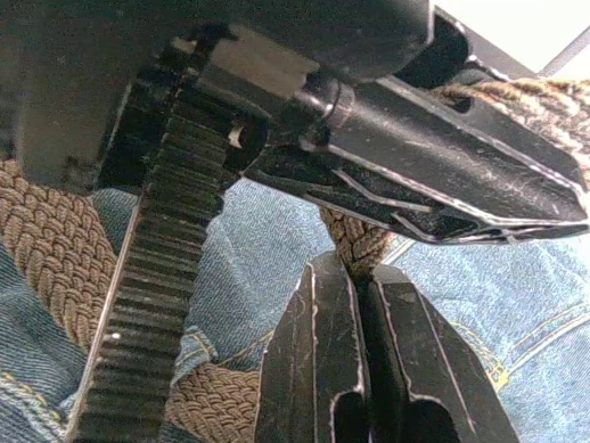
What is the distance between the camera and the point at (522, 54)?
[A] 107.6cm
[B] 26.4cm
[C] 42.2cm
[D] 67.4cm
D
Range to the point at (417, 232)?
[A] 3.2cm
[B] 4.9cm
[C] 7.6cm
[D] 11.8cm
C
Range to the point at (341, 280)?
[A] 15.7cm
[B] 7.9cm
B
Can you tell how far the point at (464, 232) is from the camera?
[A] 20.0cm
[B] 4.8cm
[C] 12.4cm
[D] 7.7cm
D
Measure the straight-line distance from the point at (341, 280) to the point at (138, 395).
[A] 3.8cm
[B] 6.1cm
A
If I'm looking through this camera, how far away is the point at (501, 215)?
[A] 4.0cm
[B] 6.9cm
B
closer one? the point at (429, 220) / the point at (138, 395)
[A] the point at (429, 220)
[B] the point at (138, 395)
B
